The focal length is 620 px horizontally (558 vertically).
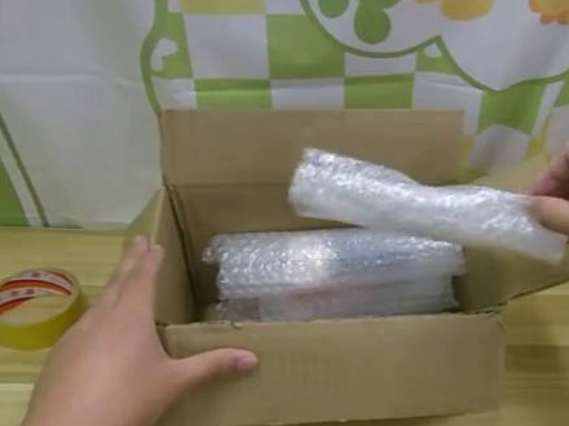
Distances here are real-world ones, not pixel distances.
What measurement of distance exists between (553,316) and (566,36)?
32.6 centimetres

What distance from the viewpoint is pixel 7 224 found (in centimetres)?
84.1

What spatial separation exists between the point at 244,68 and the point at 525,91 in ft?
0.931

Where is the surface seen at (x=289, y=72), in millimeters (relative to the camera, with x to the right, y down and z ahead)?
(6, -154, 625)

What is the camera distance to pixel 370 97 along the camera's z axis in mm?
638

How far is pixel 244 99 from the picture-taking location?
642mm

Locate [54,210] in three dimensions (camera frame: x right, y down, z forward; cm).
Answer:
(-27.2, -0.3, 80.7)

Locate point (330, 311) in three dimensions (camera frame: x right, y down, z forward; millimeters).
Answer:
(42, 98, 558)

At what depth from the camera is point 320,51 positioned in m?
0.598

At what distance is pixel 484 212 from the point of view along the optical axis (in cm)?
39.4

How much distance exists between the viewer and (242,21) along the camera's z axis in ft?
1.946

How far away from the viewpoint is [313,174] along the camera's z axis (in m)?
0.440

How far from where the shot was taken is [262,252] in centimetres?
56.0

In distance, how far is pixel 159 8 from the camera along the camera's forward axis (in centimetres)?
58.2
